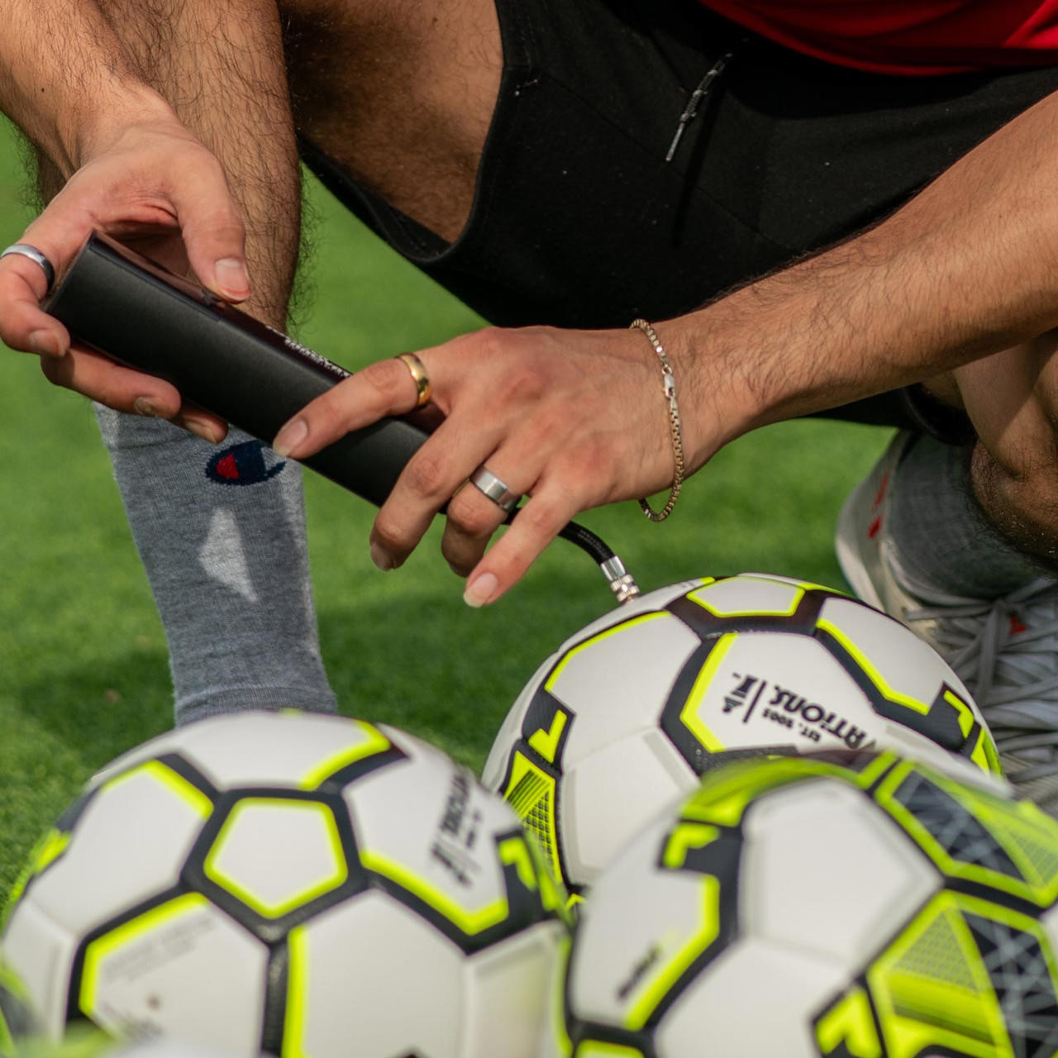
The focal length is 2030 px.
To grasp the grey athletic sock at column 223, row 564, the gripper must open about 7.7 centimeters.
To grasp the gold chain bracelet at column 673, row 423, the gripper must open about 0.4 centimeters.
